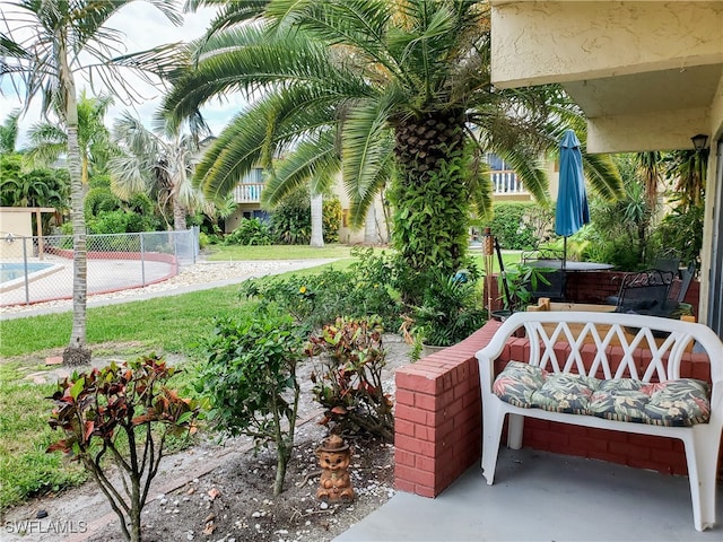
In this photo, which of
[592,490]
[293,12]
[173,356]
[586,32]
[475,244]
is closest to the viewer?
[592,490]

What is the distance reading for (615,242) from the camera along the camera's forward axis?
11766 mm

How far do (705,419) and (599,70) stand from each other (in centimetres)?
225

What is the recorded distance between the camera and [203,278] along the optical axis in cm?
1642

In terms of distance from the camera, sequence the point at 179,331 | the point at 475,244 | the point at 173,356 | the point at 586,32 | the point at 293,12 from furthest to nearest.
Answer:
1. the point at 475,244
2. the point at 179,331
3. the point at 173,356
4. the point at 293,12
5. the point at 586,32

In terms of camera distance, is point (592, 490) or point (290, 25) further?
point (290, 25)

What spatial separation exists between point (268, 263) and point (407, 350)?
13.6m

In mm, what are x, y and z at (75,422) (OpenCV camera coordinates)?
(-1460, 775, 2652)

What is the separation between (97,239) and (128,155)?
278 inches

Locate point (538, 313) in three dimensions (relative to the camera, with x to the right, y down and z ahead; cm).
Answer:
(111, 26, 325)

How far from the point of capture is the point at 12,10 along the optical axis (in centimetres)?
627

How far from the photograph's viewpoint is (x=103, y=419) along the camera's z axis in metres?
2.76

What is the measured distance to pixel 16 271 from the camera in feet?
52.2

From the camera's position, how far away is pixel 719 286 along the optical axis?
16.9 ft

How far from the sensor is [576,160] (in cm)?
780

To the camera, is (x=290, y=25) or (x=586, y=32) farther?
(x=290, y=25)

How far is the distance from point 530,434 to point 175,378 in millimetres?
4344

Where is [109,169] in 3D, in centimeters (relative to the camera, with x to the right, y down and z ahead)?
(-1266, -507, 2609)

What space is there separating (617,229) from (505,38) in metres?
9.76

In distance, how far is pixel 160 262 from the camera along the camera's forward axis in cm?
1809

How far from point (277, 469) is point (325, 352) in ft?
2.95

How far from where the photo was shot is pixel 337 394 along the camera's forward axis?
394 centimetres

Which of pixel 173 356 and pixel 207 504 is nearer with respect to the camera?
pixel 207 504
